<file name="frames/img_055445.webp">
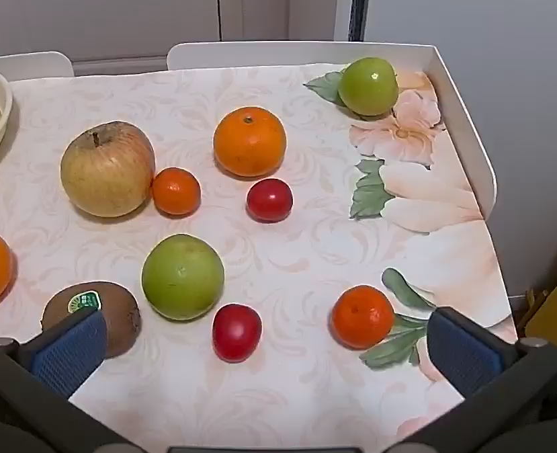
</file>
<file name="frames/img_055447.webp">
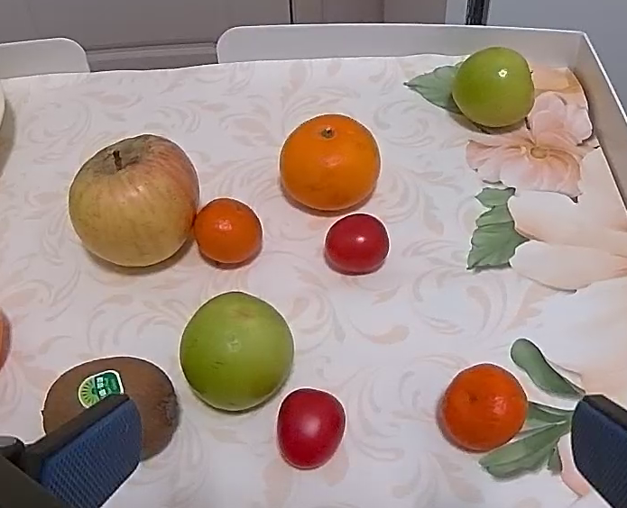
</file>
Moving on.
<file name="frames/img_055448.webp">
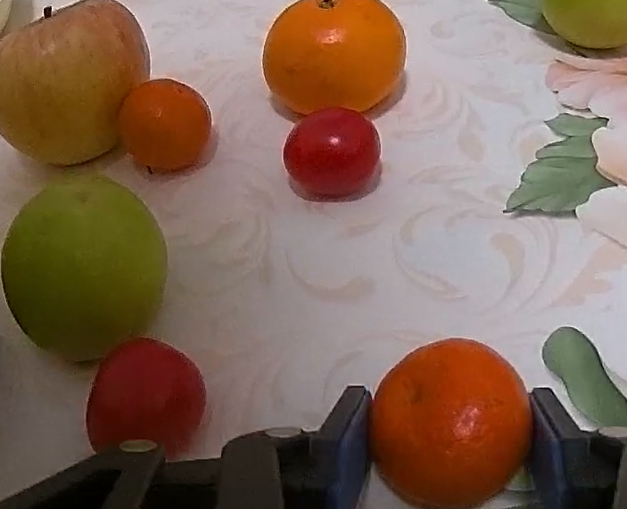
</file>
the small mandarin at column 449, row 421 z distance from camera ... 12 centimetres
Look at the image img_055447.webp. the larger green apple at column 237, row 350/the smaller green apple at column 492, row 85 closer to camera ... The larger green apple
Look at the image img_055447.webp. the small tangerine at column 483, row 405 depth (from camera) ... 28 centimetres
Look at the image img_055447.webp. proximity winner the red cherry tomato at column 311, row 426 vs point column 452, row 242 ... The red cherry tomato at column 311, row 426
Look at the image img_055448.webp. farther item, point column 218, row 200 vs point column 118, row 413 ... Point column 218, row 200
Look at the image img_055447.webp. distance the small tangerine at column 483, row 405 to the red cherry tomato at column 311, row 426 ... 7 centimetres
